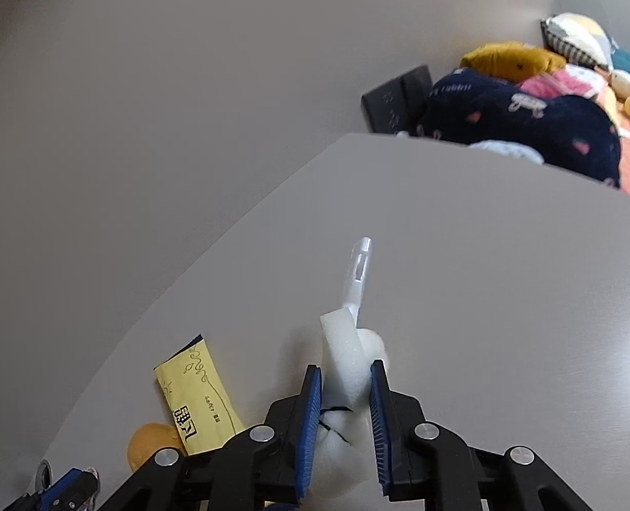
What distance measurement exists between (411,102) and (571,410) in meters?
0.466

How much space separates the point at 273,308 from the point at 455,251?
135mm

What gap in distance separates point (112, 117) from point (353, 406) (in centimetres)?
28.6

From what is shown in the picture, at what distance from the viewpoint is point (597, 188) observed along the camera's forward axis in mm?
183

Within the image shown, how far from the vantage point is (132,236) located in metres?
0.265

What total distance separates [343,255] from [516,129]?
278mm

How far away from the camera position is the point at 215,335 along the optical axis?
229 mm

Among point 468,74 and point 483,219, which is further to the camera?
point 468,74

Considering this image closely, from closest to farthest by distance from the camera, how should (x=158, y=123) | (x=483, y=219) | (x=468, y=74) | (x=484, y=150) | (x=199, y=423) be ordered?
1. (x=199, y=423)
2. (x=483, y=219)
3. (x=158, y=123)
4. (x=484, y=150)
5. (x=468, y=74)

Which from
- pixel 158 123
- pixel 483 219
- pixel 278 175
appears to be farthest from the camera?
pixel 278 175

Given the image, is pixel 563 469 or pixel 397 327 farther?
pixel 397 327

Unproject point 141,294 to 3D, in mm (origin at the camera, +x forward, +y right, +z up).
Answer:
(285, -178, -34)

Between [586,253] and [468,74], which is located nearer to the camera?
[586,253]

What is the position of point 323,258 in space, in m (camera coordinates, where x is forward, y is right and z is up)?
(0.242, 0.007, -0.003)

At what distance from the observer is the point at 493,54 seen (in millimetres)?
432

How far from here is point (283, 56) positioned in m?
0.300

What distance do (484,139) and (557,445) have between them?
14.05 inches

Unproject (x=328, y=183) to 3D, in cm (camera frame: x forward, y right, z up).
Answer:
(32.1, 1.3, 7.5)

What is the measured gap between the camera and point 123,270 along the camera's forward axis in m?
0.266

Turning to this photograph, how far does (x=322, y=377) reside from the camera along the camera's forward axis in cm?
12.3

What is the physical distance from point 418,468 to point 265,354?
152 millimetres

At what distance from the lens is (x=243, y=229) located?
0.321 m

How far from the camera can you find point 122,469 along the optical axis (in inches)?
6.66
